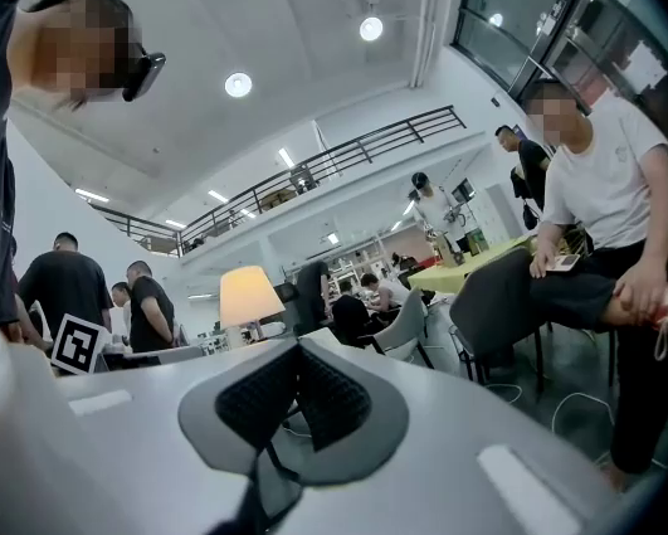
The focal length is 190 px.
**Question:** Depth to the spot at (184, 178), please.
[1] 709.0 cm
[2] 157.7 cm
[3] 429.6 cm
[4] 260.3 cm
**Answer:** 3

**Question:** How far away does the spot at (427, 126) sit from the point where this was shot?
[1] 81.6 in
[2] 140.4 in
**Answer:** 2

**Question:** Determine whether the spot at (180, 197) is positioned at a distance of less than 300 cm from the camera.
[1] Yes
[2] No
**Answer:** 2

